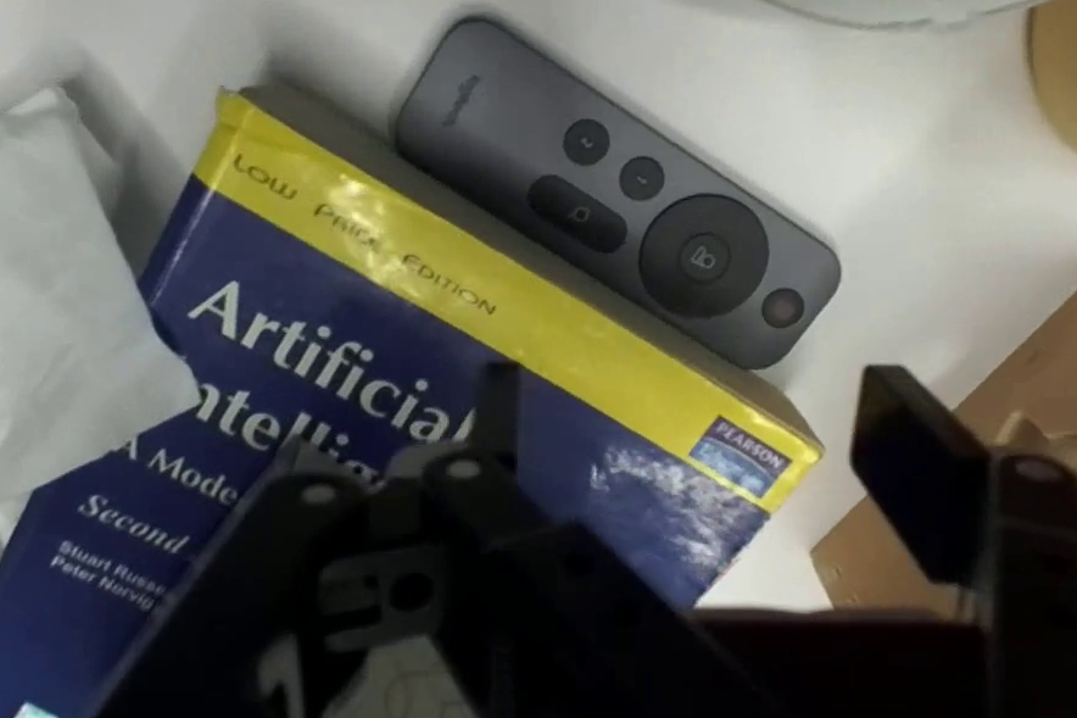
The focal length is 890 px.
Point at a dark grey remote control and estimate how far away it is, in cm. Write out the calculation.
Pixel: (519, 132)
Edge pixels: (423, 68), (805, 329)
Size in the image = sqrt((805 - 423)**2 + (329 - 68)**2) = 463 px
Real size ~ 14.1 cm
Depth = focal length * real size / size in the image = 890 * 14.1 / 463 = 27.1 cm
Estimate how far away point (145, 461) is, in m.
0.251
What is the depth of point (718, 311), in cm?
27.7
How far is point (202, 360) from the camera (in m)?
0.241
